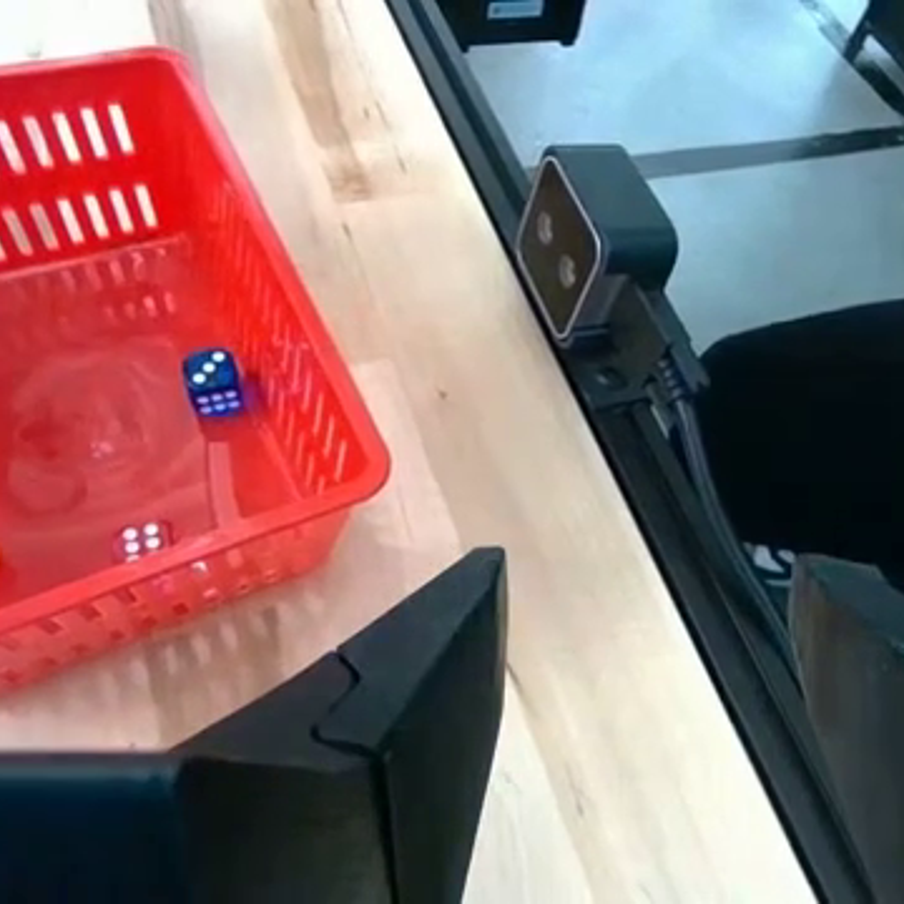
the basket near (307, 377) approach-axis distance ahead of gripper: 0.09 m
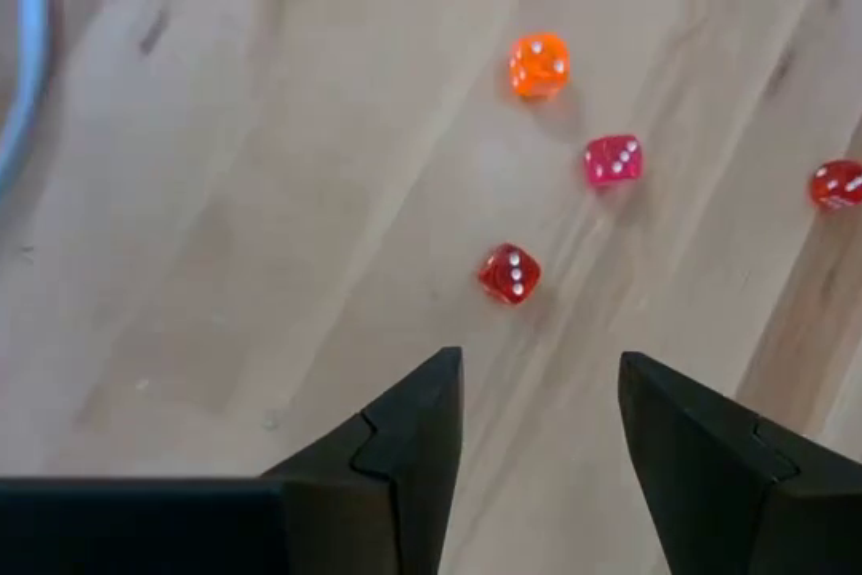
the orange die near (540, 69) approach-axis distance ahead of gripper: 0.07 m
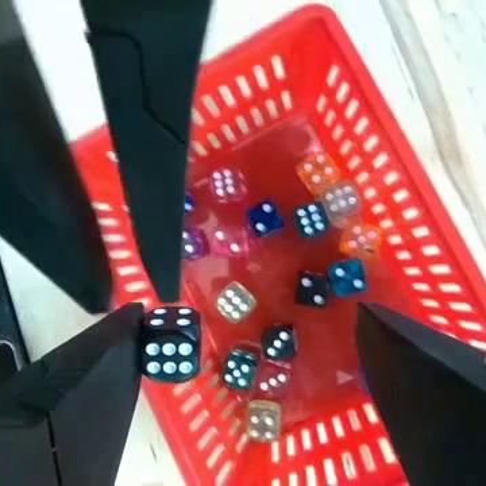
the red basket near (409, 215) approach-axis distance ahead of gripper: 0.05 m
